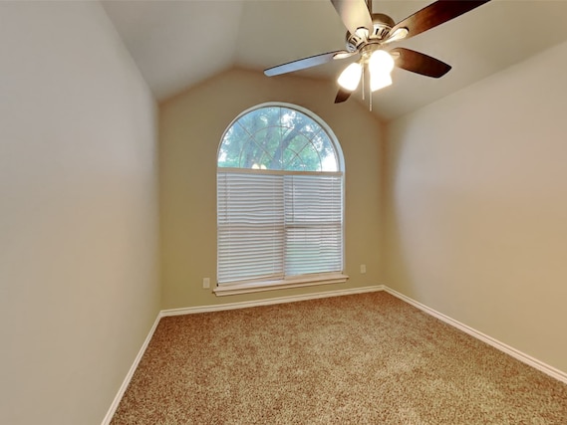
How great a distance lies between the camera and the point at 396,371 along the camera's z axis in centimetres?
182

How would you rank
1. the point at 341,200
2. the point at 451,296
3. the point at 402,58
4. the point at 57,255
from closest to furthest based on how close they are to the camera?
1. the point at 57,255
2. the point at 402,58
3. the point at 451,296
4. the point at 341,200

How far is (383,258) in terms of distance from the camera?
3.51 meters

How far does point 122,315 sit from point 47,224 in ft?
3.18

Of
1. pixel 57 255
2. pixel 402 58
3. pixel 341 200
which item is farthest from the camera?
pixel 341 200

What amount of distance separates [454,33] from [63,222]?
9.29 feet

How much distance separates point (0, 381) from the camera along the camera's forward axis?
28.7 inches

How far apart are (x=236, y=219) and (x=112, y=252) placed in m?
1.59

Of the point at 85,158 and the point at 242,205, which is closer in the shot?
the point at 85,158

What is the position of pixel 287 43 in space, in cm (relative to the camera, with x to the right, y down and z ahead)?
(4, -161, 240)

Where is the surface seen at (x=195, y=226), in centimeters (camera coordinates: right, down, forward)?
(-97, 15, 282)

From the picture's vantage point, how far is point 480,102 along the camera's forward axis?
2233 mm

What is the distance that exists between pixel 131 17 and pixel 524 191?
2953mm

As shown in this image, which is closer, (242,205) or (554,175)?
(554,175)

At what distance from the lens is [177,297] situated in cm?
280

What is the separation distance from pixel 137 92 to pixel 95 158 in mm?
937

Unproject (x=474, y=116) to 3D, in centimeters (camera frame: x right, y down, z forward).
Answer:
(176, -88, 229)

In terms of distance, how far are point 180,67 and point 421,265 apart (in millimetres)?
3222

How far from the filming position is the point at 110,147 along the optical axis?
1.47 m

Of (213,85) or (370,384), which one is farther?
(213,85)

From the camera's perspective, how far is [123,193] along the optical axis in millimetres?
1646

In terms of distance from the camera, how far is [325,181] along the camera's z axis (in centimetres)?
334

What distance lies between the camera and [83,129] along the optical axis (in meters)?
1.17
